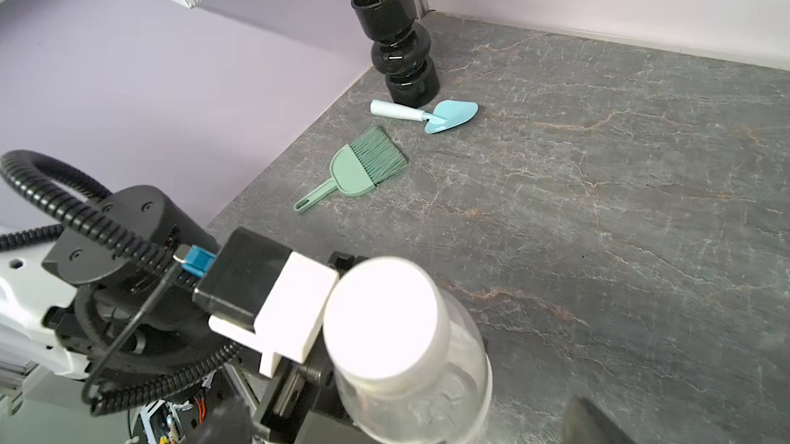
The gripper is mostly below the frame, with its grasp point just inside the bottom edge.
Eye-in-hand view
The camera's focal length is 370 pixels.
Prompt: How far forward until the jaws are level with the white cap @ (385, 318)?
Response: 29 mm

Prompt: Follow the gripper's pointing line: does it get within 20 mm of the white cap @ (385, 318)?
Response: yes

